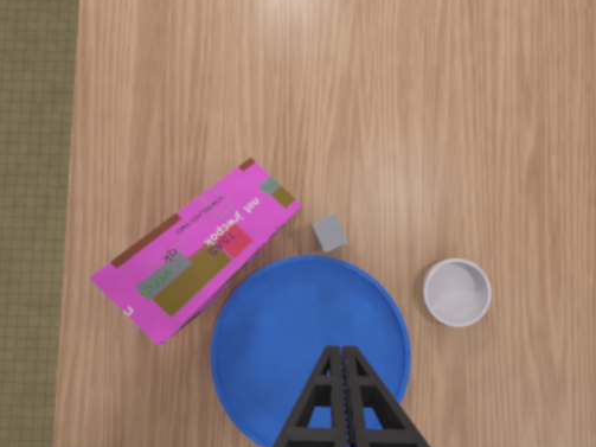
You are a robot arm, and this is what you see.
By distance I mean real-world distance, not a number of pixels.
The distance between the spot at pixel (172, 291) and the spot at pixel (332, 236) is 13 cm.
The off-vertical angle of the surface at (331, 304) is 90 deg.
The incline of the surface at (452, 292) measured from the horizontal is 0 deg.
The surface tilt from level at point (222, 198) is 28 deg.
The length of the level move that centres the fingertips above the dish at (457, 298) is 12 cm.
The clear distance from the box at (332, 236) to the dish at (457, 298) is 8 cm.
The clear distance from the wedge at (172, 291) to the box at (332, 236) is 2 cm.
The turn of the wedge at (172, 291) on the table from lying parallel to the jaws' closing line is 48 deg.
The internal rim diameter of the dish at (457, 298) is 6 cm.
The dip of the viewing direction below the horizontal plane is 87 deg.
